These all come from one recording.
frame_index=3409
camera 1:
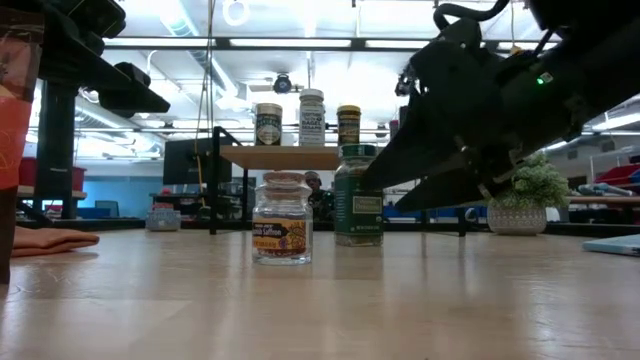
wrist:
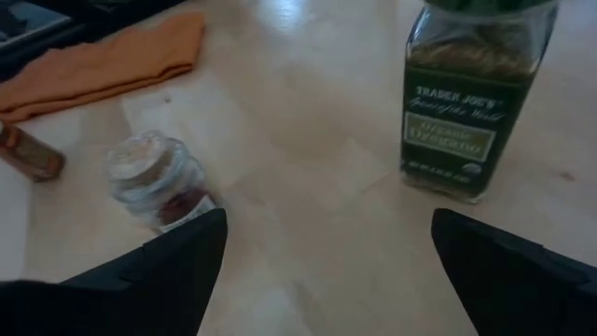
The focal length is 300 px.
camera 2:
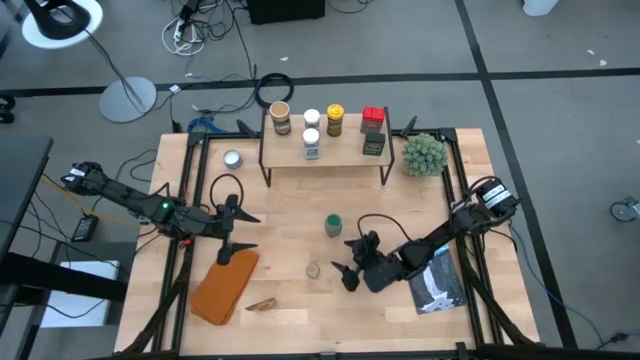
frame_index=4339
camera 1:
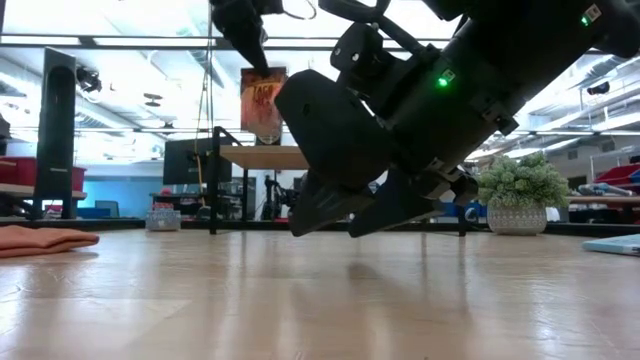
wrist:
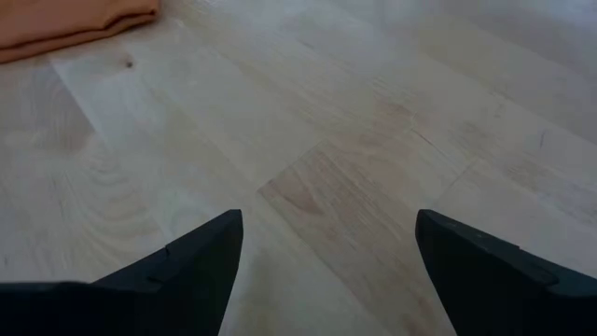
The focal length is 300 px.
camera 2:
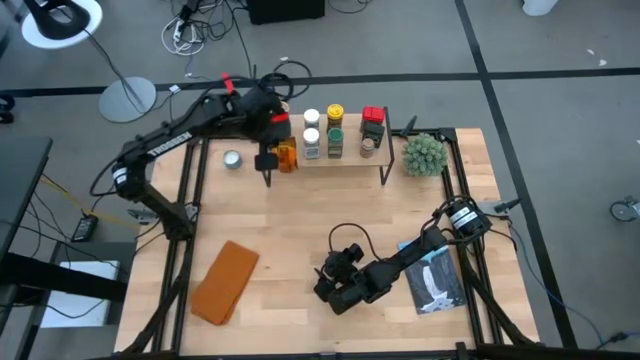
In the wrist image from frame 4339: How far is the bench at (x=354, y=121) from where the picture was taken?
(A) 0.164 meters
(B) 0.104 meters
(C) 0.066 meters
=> (A)
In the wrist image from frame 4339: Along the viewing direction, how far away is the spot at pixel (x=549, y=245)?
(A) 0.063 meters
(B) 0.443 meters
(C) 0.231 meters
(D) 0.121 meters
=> (D)
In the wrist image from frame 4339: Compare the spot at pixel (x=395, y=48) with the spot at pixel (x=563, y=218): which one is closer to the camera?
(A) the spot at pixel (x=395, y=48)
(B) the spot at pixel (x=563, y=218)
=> (B)
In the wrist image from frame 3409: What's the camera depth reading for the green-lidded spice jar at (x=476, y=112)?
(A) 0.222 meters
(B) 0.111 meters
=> (B)
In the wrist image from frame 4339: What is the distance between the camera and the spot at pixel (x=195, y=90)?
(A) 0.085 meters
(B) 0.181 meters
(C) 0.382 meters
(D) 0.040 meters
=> (B)
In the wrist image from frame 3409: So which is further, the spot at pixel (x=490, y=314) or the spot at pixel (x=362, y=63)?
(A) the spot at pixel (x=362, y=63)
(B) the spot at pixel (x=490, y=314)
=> (A)
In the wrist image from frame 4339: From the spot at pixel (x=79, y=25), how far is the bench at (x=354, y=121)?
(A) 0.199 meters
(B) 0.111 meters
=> (A)
